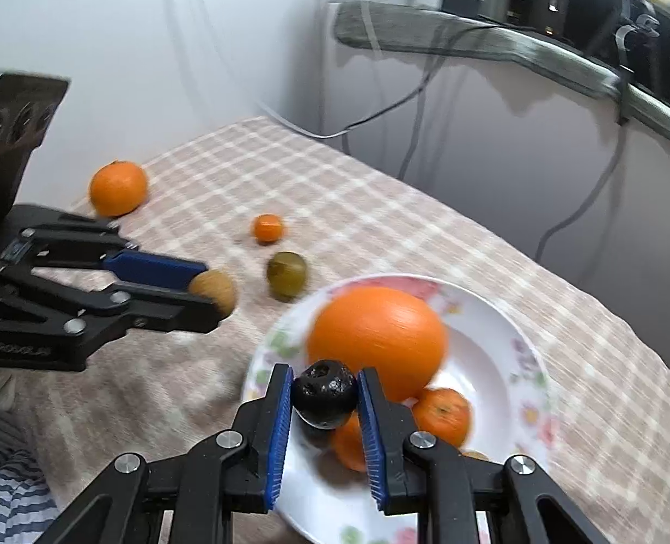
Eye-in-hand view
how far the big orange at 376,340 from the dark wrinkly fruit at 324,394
About 0.053 metres, straight-line.
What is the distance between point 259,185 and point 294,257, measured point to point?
Estimated: 0.150 metres.
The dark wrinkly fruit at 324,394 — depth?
I'd say 0.107 metres.
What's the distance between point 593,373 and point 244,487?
Roughly 0.275 metres in a straight line.
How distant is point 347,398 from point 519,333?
That's roughly 0.144 metres.
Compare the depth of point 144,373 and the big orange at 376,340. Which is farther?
Point 144,373 is further away.
